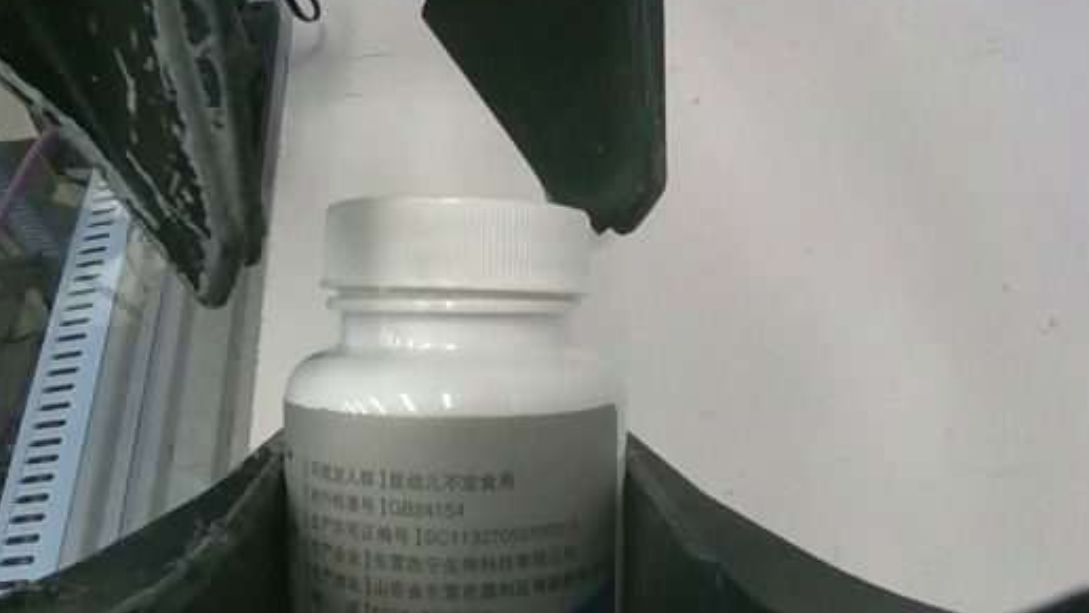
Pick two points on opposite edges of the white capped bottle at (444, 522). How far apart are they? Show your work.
Real size ≈ 4.5 cm
Edge pixels: (289, 522), (620, 522)
Apparent size = 620 - 289 = 331 px
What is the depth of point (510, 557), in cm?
9.9
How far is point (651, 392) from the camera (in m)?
0.409
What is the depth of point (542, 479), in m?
0.100
